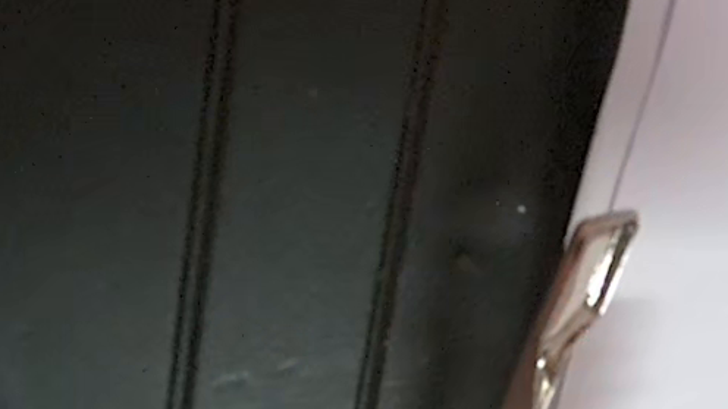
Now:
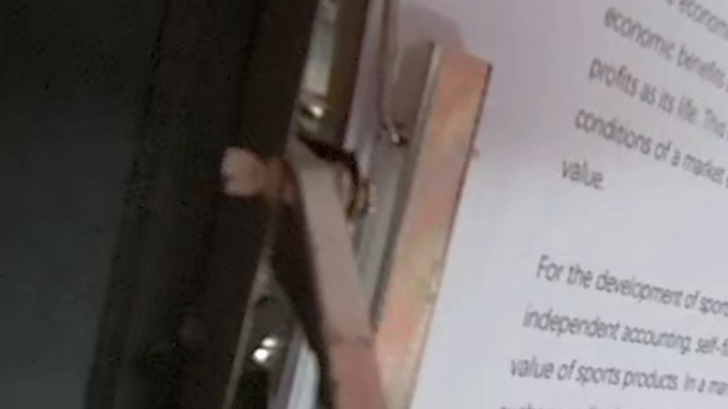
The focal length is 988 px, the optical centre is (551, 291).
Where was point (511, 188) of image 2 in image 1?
out of view
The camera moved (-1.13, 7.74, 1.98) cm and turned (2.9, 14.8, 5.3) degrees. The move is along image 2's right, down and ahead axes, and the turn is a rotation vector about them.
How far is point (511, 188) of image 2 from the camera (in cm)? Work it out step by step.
Match in image 1: out of view, so can't triangulate
Estimated depth ≈ 12.4 cm
